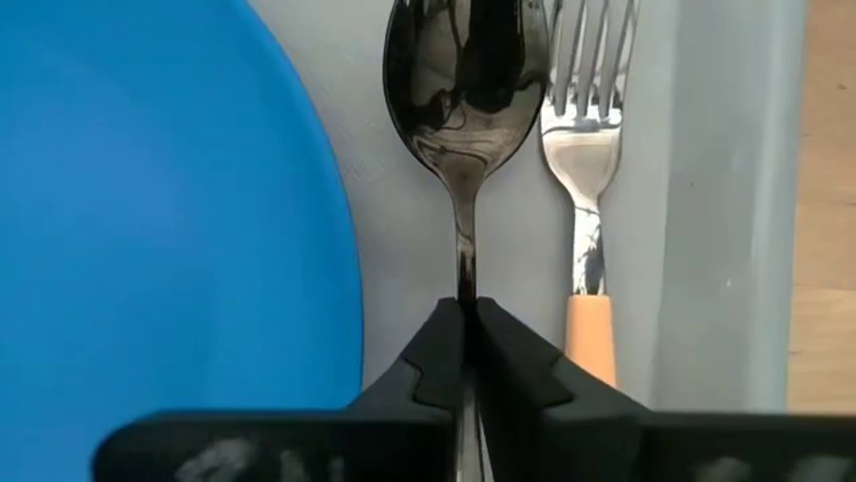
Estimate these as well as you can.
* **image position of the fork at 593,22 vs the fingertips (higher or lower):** higher
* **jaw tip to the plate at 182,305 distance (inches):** 3.2
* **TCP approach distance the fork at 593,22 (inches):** 2.2
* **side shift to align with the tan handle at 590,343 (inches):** right: 1.5
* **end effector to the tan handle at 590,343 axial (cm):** 1.6
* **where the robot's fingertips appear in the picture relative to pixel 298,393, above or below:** above
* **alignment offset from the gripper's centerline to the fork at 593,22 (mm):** right: 42, up: 72
